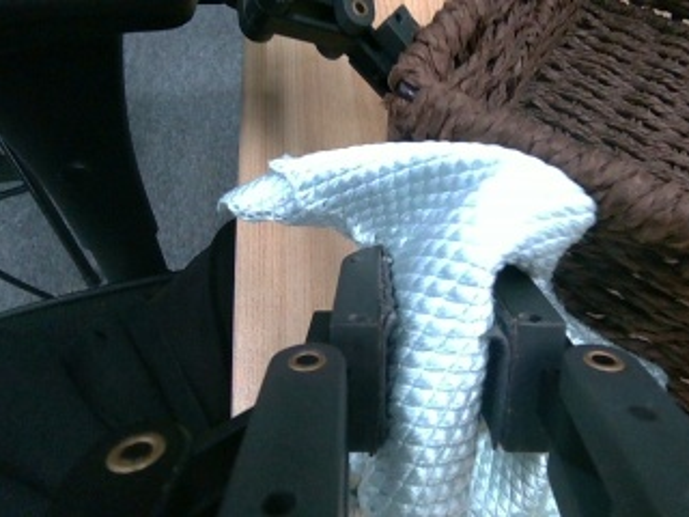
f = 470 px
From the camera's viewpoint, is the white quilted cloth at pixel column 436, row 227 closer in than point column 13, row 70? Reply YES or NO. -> YES
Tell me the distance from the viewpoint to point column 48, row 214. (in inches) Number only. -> 36.0
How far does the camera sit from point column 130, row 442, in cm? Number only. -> 6.0
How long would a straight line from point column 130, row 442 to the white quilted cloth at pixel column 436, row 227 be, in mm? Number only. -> 56
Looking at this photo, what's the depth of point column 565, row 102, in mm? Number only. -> 243
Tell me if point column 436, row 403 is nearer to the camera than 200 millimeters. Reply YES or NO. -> YES
